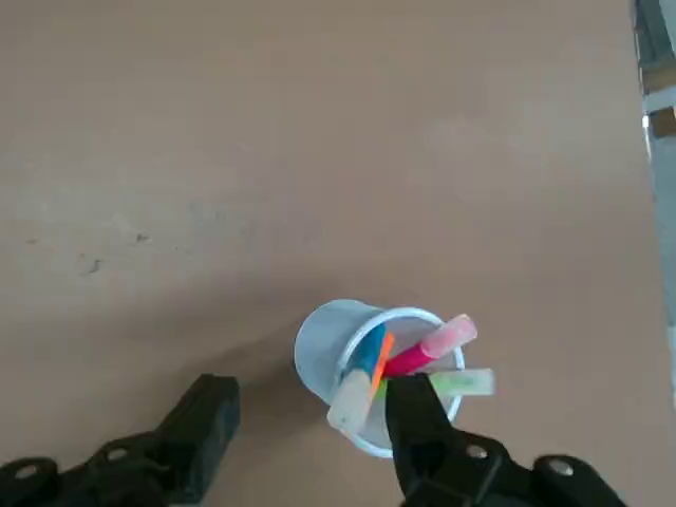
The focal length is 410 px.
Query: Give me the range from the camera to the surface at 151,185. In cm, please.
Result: 27.7 centimetres
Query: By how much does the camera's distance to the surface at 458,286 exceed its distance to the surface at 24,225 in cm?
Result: 12.5 centimetres
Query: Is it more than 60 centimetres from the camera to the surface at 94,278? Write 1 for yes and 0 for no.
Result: 0
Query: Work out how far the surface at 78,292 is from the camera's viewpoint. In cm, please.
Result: 26.1 centimetres
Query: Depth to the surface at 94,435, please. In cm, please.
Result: 26.4 centimetres
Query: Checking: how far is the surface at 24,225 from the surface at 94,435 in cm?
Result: 14.1 centimetres
